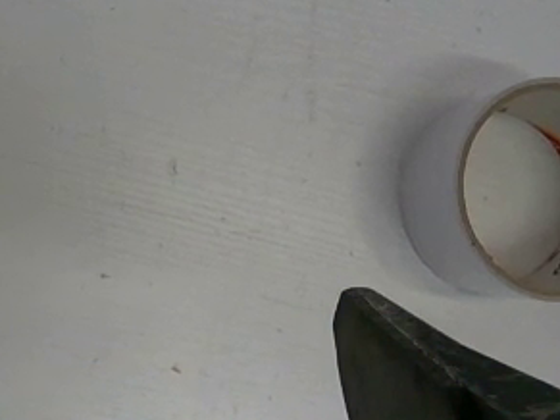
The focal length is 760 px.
**Question:** Compute the depth of the tape roll @ [433, 195] in camera coordinates.
**Answer:** ~12.2 in

**Question:** Depth of the surface at [445, 220] from the viewer?
**Answer:** ~12.1 in

**Question:** please estimate depth for the surface at [358, 141]
**Answer:** ~13.0 in

**Question:** Guess how far the surface at [428, 45] is from the lens.
**Answer:** ~13.4 in

**Question:** From this vantage point, how far off is the surface at [289, 124]?
**Answer:** ~12.6 in

